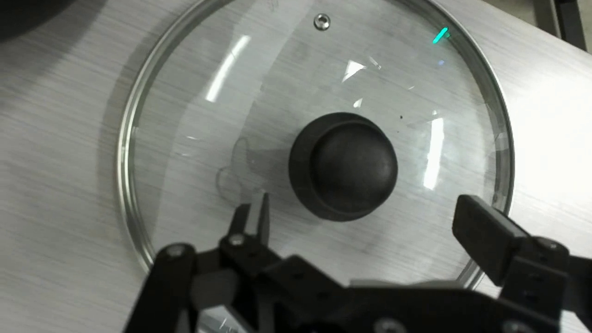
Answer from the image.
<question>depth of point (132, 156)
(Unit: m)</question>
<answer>0.213</answer>
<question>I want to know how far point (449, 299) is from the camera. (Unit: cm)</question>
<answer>9.2</answer>
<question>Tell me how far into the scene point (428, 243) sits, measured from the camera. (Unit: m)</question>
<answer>0.238</answer>
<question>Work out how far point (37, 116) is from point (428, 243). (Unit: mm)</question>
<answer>266</answer>
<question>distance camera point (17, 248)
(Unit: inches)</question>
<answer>8.1</answer>
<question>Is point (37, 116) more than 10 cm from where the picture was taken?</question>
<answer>yes</answer>
